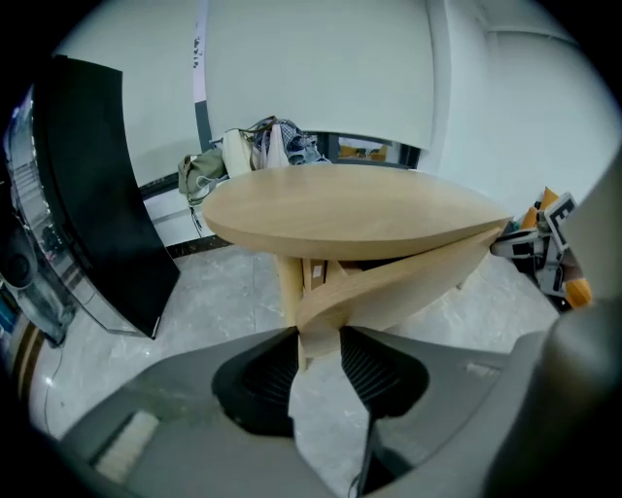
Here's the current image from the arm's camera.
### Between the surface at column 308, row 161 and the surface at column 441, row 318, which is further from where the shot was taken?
The surface at column 308, row 161.

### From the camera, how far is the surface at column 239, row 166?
Approx. 0.621 meters.

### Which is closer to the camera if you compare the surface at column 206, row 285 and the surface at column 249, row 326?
The surface at column 249, row 326.

